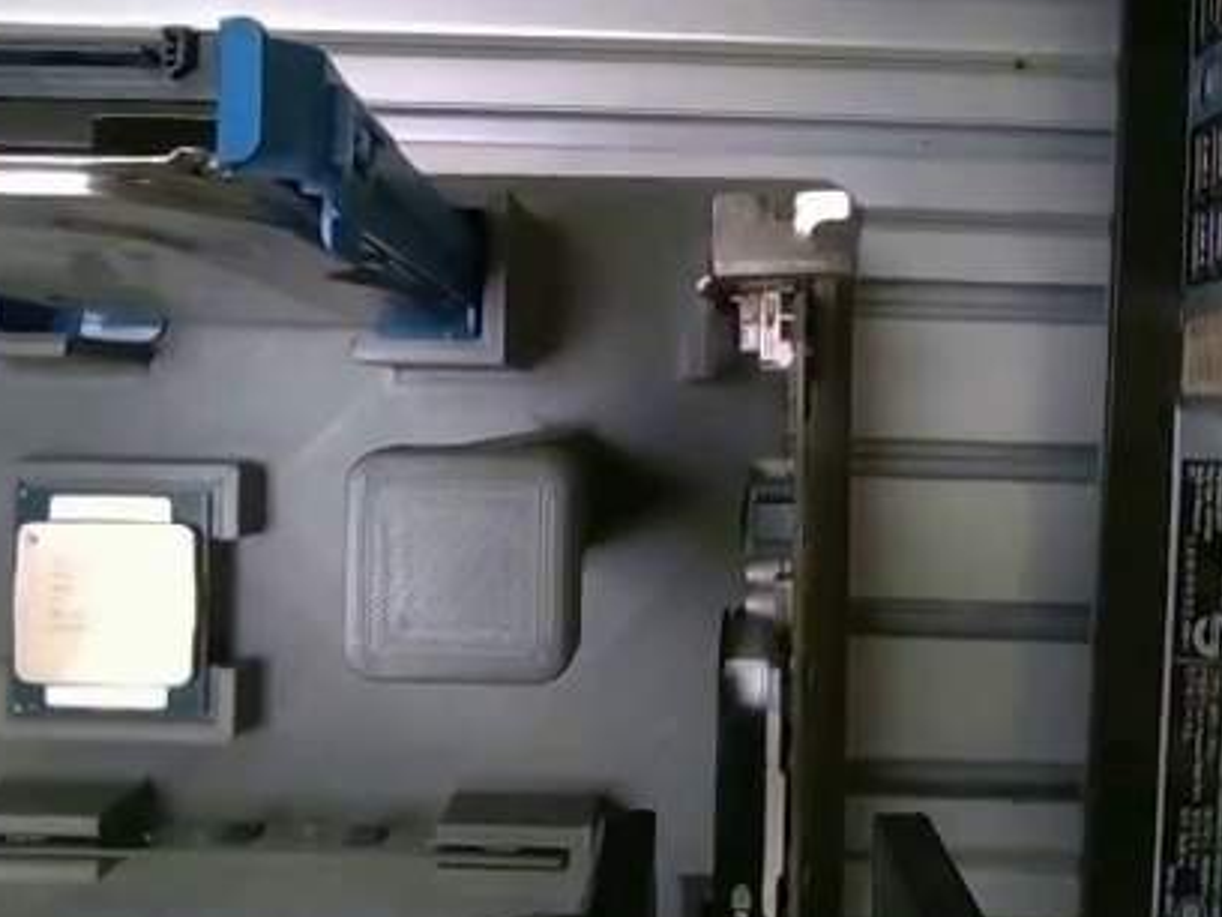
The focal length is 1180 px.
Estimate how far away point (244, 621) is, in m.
0.285
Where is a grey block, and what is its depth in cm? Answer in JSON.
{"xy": [462, 564], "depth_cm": 14.5}
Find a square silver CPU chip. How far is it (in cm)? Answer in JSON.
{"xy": [103, 600], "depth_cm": 27.2}
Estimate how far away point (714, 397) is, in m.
0.286
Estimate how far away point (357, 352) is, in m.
0.253
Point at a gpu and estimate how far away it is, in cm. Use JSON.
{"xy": [789, 654], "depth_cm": 21.5}
